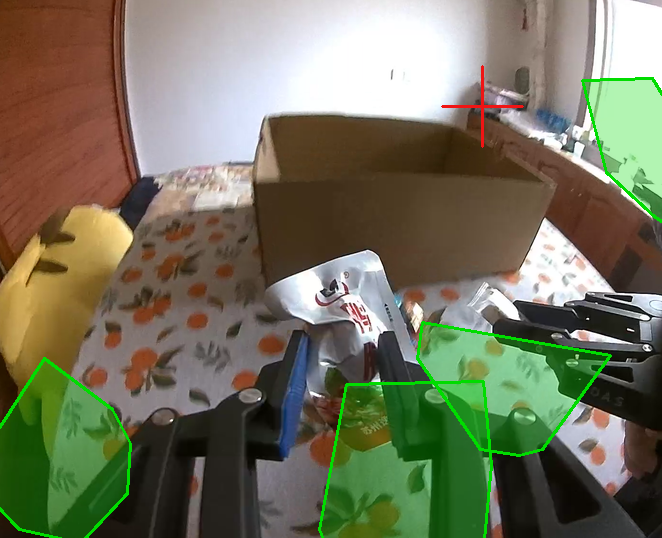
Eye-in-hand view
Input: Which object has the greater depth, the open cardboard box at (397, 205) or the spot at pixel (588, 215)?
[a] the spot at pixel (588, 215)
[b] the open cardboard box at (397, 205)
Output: [a] the spot at pixel (588, 215)
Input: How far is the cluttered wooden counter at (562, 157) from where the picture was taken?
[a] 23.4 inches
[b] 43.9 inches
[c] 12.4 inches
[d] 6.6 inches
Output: [b] 43.9 inches
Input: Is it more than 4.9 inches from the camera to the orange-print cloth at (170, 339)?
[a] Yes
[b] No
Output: [a] Yes
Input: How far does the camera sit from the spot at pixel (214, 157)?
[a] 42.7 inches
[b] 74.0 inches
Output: [b] 74.0 inches
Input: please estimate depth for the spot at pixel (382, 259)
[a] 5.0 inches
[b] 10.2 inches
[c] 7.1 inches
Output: [b] 10.2 inches
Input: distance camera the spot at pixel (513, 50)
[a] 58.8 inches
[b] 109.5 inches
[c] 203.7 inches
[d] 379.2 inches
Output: [a] 58.8 inches
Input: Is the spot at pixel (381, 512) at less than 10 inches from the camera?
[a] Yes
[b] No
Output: [a] Yes
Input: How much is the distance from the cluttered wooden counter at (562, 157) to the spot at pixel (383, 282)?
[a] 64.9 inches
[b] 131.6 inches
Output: [a] 64.9 inches
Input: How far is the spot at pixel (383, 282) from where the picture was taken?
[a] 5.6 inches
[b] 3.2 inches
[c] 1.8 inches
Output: [a] 5.6 inches
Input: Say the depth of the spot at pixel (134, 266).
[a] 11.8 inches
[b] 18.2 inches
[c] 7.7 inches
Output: [a] 11.8 inches
